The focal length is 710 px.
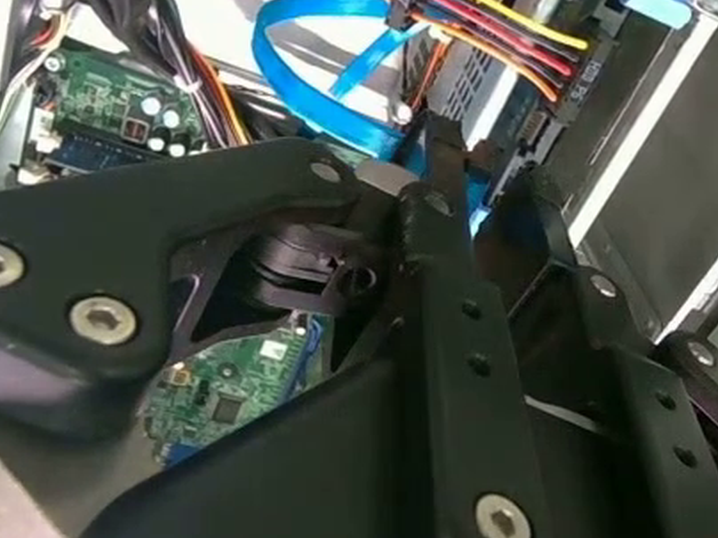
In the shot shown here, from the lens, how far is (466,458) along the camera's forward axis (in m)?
0.068

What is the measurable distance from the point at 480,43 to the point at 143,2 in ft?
0.341

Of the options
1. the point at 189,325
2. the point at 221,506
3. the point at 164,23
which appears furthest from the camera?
the point at 164,23

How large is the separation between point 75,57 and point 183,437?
0.236 m

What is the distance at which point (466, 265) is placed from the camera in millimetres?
100

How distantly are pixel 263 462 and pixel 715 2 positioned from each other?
163mm

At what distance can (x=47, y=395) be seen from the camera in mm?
66

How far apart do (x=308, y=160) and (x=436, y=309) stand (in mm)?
38

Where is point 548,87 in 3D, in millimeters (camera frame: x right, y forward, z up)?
(48, 174, 46)

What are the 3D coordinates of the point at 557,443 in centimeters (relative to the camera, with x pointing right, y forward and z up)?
(2.4, 8.6, -2.1)

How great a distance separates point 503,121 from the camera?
0.191m

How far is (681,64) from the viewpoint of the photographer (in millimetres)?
174

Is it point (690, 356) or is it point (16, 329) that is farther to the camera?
point (690, 356)

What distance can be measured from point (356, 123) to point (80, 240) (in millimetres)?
90

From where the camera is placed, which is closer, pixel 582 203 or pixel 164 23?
pixel 582 203

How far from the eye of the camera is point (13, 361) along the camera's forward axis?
65 millimetres

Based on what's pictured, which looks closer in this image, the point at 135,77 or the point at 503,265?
the point at 503,265

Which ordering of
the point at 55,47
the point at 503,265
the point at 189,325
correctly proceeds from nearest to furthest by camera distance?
1. the point at 189,325
2. the point at 503,265
3. the point at 55,47

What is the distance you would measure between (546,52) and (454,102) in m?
0.057

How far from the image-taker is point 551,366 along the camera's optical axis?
0.110 meters

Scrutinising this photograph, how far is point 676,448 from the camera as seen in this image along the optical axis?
0.269 feet

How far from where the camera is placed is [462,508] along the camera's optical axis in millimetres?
63

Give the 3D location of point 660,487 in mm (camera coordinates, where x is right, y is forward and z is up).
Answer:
(33, 75, -24)
